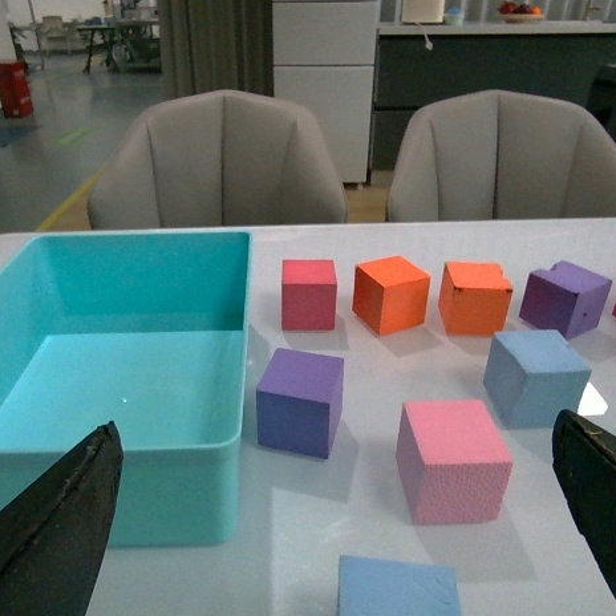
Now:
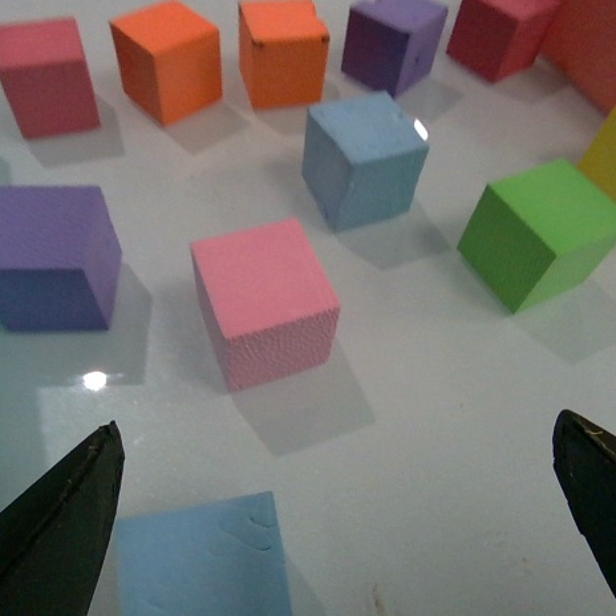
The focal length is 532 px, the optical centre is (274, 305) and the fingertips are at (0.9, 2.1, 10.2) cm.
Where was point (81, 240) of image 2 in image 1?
[330, 387]
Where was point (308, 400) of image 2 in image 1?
[478, 547]
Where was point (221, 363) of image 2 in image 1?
[409, 498]
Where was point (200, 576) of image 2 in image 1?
[397, 606]
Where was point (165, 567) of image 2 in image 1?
[373, 593]
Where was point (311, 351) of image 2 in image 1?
[484, 501]
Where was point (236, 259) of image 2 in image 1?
[436, 417]
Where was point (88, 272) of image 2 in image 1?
[331, 408]
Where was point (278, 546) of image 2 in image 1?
[456, 604]
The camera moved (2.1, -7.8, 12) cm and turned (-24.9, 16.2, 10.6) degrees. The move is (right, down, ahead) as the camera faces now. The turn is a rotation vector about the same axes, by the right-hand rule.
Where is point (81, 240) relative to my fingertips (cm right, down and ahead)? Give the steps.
In image 1: (330, 387)
Lens distortion: small
Without the rotation = (330, 387) rotated by (24.9, -16.2, -10.6) degrees = (168, 153)
Disparity in x = 168 − 81 = 87 px
Pixels from centre = 168 − 274 = -106 px
Depth = (focal length × move right − pixels from centre × move ahead) / disparity = (532 × 2.1 − (-106) × 12) / 87 = (1117.2 − (-1272)) / 87 = 2389.2 / 87 = 27.5 cm
Right of the camera = (x − centre x) × depth / focal length = (81 − 274) × 27.5 / 532 = -10.0 cm
Down from the camera = (y − centre y) × depth / focal length = (240 − 305) × 27.5 / 532 = -3.4 cm
From the fingertips = (right, down, depth) − fingertips = (-10.0, -3.4, 27.5) − (0.9, 2.1, 10.2) = (-10.9, -5.5, 17.3) cm
Is that point where the fingertips would close? no
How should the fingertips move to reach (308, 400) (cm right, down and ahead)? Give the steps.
In image 1: (478, 547)
Lens distortion: small
Without the rotation = (478, 547) rotated by (24.9, -16.2, -10.6) degrees = (323, 272)
Disparity in y = 272 − 400 = -128 px
Pixels from centre = 272 − 305 = -33 px
Depth = (focal length × move down − pixels from centre × move ahead) / disparity = (532 × (-7.8) − (-33) × 12) / (-128) = (-4149.6 − (-396)) / (-128) = -3753.6 / (-128) = 29.3 cm
Right of the camera = (x − centre x) × depth / focal length = (308 − 274) × 29.3 / 532 = 1.9 cm
Down from the camera = (y − centre y) × depth / focal length = (400 − 305) × 29.3 / 532 = 5.2 cm
From the fingertips = (right, down, depth) − fingertips = (1.9, 5.2, 29.3) − (0.9, 2.1, 10.2) = (1.0, 3.1, 19.1) cm
Is that point where the fingertips would close? no
